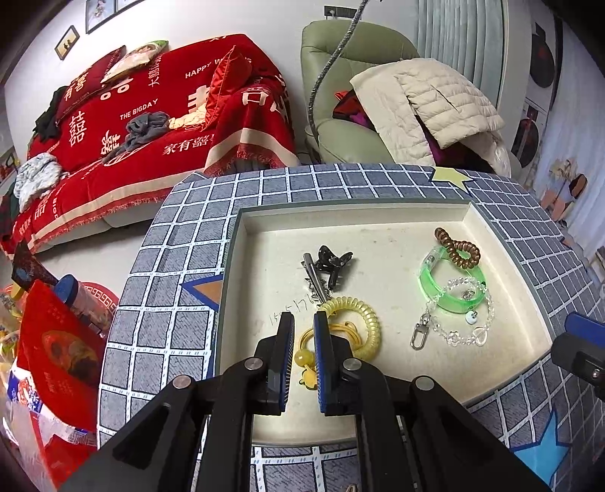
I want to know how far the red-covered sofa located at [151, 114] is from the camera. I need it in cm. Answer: 89.0 cm
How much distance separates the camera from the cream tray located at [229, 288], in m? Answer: 0.177 m
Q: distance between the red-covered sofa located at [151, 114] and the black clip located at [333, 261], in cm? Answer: 136.5 cm
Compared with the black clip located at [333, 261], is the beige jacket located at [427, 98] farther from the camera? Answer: Yes
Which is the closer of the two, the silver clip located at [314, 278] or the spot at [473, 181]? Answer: The silver clip located at [314, 278]
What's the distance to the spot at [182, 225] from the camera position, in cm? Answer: 27.2 cm
